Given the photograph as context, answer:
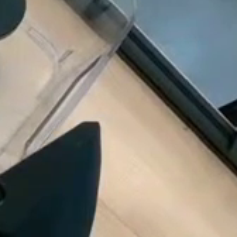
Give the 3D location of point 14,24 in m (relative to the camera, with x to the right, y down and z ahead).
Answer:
(-0.055, -0.051, 0.247)

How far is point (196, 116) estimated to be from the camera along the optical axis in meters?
0.390

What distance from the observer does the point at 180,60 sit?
1493mm

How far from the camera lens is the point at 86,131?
0.100 meters

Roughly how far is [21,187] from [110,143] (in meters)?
0.292

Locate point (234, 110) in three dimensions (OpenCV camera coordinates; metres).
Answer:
(0.109, -0.008, 0.423)

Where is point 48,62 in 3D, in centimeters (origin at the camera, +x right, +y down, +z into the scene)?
(-5.4, -4.4, 36.2)

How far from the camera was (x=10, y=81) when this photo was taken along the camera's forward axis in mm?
345

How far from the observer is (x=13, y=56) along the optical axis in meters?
0.351

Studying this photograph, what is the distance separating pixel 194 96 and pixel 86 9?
0.384 feet

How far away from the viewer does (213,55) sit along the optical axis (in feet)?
5.118

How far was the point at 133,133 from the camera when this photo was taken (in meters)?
0.376

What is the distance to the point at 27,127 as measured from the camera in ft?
1.124

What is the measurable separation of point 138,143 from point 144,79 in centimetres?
5.6

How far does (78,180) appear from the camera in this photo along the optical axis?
88mm
